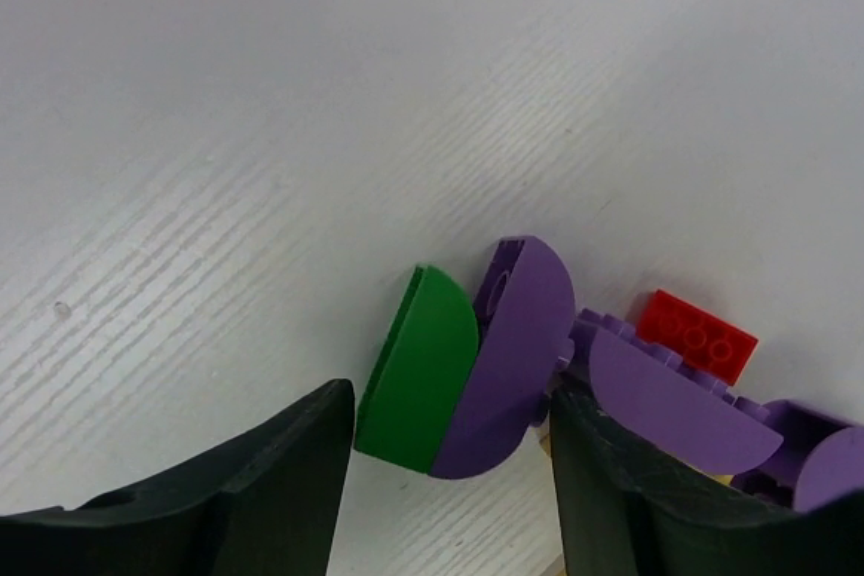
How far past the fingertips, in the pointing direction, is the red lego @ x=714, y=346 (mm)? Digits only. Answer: 21
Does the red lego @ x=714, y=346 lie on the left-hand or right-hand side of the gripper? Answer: right
